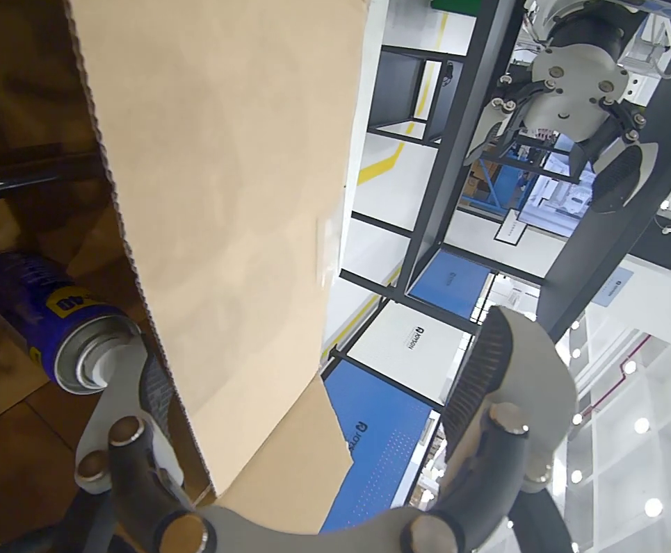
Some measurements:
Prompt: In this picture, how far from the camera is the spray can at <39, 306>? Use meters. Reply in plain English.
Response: Somewhere near 0.152 m.

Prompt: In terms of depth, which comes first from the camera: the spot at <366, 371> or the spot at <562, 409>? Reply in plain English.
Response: Closer: the spot at <562, 409>

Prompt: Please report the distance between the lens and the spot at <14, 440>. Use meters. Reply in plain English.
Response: 0.196 m, roughly.

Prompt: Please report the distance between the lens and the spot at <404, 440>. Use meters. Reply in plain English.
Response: 2.442 m from the camera.

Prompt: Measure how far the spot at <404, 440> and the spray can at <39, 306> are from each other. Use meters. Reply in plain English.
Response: 2.679 m

